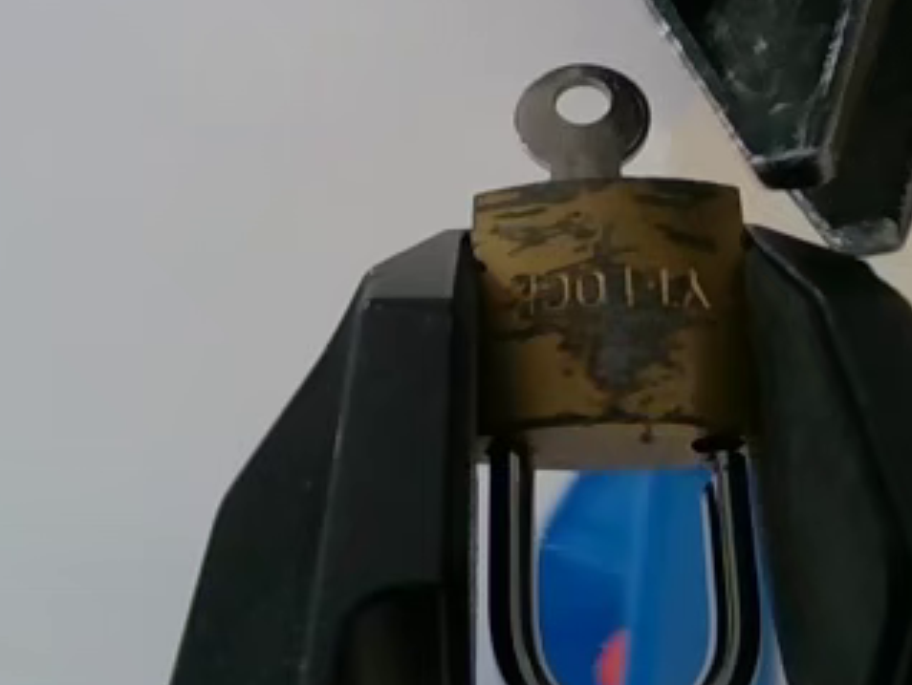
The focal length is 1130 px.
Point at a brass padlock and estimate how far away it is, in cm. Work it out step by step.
Pixel: (615, 365)
Edges: (604, 69), (617, 464)
Size in pixels = sqrt((617 - 604)**2 + (464 - 69)**2) = 395 px
Actual size ~ 3.3 cm
Depth = focal length * actual size / size in pixels = 1130 * 3.3 / 395 = 9.4 cm
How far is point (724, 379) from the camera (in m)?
0.089
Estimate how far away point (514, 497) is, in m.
0.091
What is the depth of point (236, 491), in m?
0.068
